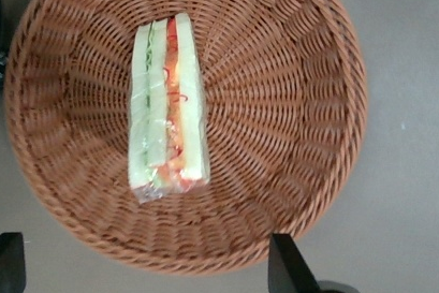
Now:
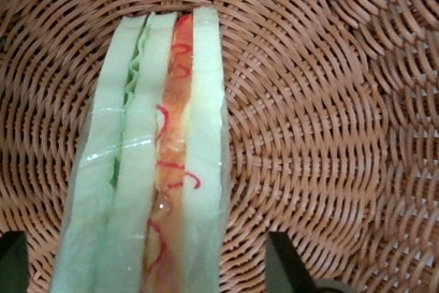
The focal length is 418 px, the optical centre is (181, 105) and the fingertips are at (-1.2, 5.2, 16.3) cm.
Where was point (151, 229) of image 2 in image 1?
[168, 120]
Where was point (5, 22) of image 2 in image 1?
[74, 41]
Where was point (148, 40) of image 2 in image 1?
[154, 36]
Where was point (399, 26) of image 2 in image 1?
[289, 3]
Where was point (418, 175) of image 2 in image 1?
[319, 84]
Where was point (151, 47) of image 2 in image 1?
[156, 40]
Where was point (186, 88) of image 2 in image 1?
[175, 57]
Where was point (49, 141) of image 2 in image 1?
[109, 103]
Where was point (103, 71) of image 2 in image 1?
[133, 57]
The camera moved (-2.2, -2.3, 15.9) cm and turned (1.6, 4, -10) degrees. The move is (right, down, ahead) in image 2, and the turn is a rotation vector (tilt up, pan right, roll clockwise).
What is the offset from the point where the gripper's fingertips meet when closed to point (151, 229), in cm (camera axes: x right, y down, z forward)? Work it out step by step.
In image 1: (168, 120)
Lens distortion: small
Corrected for the turn = (168, 120) rotated by (-1.6, -4, 10) degrees = (135, 127)
Parallax in y = 127 − 229 = -102 px
Pixels from centre = 127 − 105 = 22 px
Depth = (focal length × move down − pixels from centre × move ahead) ÷ parallax = (418 × (-2.3) − 22 × 15.9) ÷ (-102) = (-961.4 − 349.8) ÷ (-102) = -1311.2 ÷ (-102) = 12.9 cm
Right of the camera = (x − centre x) × depth ÷ focal length = (151 − 181) × 12.9 ÷ 418 = -0.9 cm
Down from the camera = (y − centre y) × depth ÷ focal length = (229 − 105) × 12.9 ÷ 418 = 3.8 cm
From the fingertips = (right, down, depth) − fingertips = (-0.9, 3.8, 12.9) − (-1.2, 5.2, 16.3) = (0.3, -1.4, -3.4) cm
Between the fingers? no
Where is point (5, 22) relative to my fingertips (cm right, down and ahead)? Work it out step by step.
In image 1: (74, 41)
Lens distortion: small
Corrected for the turn = (74, 41) rotated by (-1.6, -4, 10) degrees = (55, 31)
Parallax in x = 55 − 5 = 50 px
Pixels from centre = 55 − 181 = -126 px
Depth = (focal length × move right − pixels from centre × move ahead) ÷ parallax = (418 × (-2.2) − (-126) × 15.9) ÷ 50 = (-919.6 − (-2003.4)) ÷ 50 = 1083.8 ÷ 50 = 21.7 cm
Right of the camera = (x − centre x) × depth ÷ focal length = (5 − 181) × 21.7 ÷ 418 = -9.1 cm
Down from the camera = (y − centre y) × depth ÷ focal length = (22 − 105) × 21.7 ÷ 418 = -4.3 cm
From the fingertips = (right, down, depth) − fingertips = (-9.1, -4.3, 21.7) − (-1.2, 5.2, 16.3) = (-7.9, -9.5, 5.4) cm
Between the fingers? no
